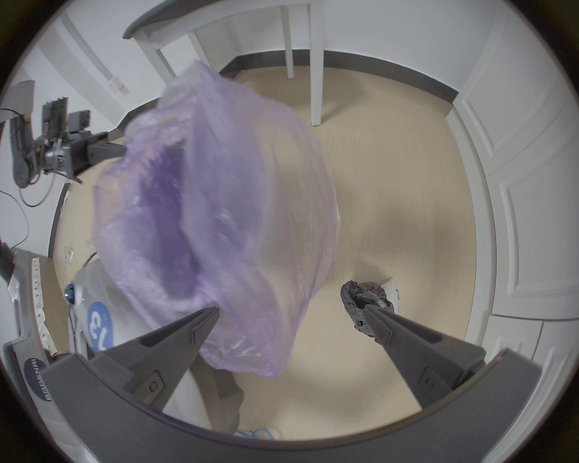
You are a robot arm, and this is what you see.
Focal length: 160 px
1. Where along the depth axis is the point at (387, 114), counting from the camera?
about 42.8cm
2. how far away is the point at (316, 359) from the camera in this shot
about 29.8cm
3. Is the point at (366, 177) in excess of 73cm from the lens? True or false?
false
